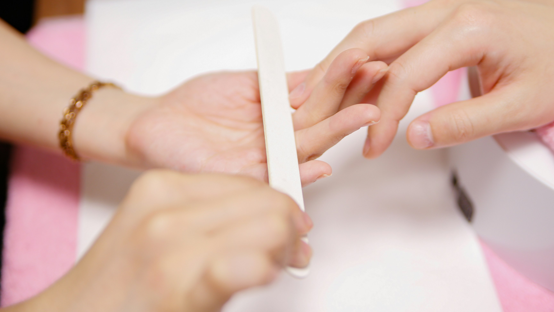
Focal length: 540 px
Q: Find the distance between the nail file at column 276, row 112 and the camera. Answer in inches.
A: Maybe 12.0 inches.
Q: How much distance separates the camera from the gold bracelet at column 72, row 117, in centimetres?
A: The camera is 38.4 centimetres from the gold bracelet at column 72, row 117.
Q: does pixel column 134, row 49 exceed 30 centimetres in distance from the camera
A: yes
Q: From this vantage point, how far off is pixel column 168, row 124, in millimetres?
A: Somewhere near 358 millimetres.
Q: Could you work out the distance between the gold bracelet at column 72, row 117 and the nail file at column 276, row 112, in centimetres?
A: I get 17.0 centimetres.
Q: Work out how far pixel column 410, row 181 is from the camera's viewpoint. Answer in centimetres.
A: Around 39.9 centimetres.
